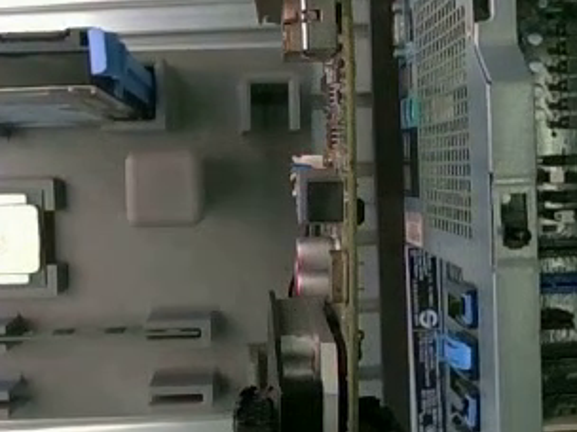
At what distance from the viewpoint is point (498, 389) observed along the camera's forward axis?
27.3cm

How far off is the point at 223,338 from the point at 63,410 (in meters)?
0.100

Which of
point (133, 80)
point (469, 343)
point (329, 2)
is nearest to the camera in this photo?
point (329, 2)

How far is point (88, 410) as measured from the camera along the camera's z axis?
0.430 m

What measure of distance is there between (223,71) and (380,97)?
90 millimetres

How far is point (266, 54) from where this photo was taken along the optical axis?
0.425 m

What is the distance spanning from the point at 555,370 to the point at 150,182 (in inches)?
10.56

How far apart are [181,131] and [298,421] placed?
0.307 metres

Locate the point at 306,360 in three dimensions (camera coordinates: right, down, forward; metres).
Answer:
(0.003, 0.027, 0.141)

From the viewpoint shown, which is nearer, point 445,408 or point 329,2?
point 329,2

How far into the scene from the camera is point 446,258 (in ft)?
1.101

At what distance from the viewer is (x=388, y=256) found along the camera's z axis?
0.422 meters

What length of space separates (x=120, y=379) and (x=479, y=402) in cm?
21.9

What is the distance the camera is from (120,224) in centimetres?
42.6

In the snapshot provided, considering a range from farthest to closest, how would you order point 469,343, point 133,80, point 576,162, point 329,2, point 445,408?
point 576,162 → point 445,408 → point 133,80 → point 469,343 → point 329,2

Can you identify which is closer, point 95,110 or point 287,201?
point 95,110

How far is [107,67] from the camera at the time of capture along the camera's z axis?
0.871ft

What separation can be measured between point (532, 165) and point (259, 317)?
211 mm

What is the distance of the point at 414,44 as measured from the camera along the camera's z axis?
14.93 inches

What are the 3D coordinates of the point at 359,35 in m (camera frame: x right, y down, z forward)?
(0.041, -0.105, 0.430)

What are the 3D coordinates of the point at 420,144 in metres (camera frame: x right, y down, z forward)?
(0.066, -0.036, 0.375)

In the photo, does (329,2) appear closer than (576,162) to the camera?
Yes

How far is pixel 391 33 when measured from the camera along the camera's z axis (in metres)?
0.410
